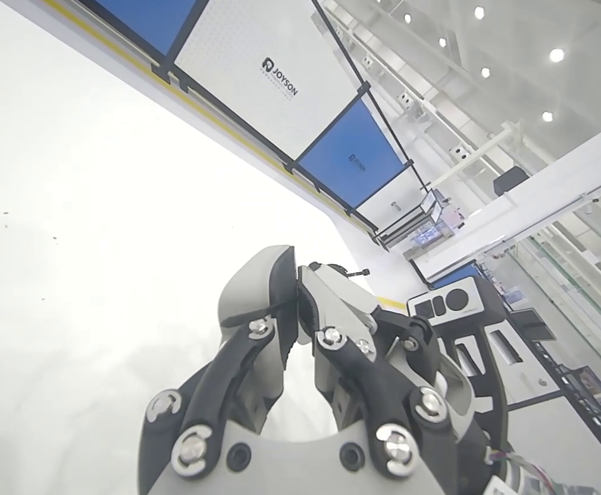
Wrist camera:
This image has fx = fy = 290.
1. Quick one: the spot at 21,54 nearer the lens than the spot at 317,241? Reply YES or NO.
YES
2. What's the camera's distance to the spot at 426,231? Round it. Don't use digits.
Three hundred eighty centimetres
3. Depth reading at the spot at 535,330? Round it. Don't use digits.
Two hundred ninety-one centimetres
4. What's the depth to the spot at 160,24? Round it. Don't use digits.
One hundred seventy-two centimetres
